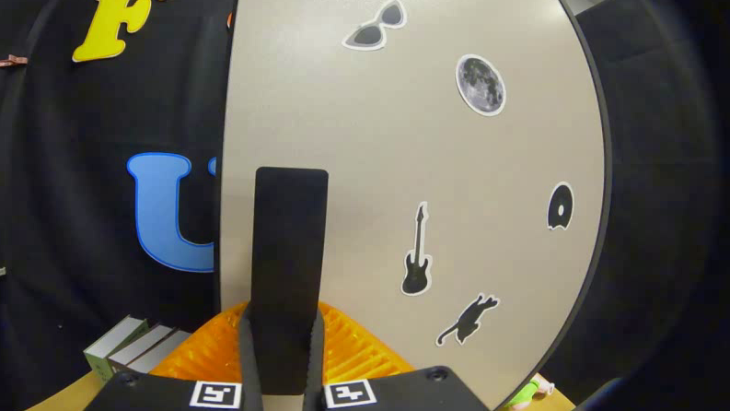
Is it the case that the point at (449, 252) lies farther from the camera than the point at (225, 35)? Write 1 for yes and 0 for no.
0
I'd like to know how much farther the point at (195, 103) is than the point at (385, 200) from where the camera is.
358 millimeters
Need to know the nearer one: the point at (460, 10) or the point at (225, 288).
The point at (225, 288)
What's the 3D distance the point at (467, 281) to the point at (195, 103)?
619 millimeters
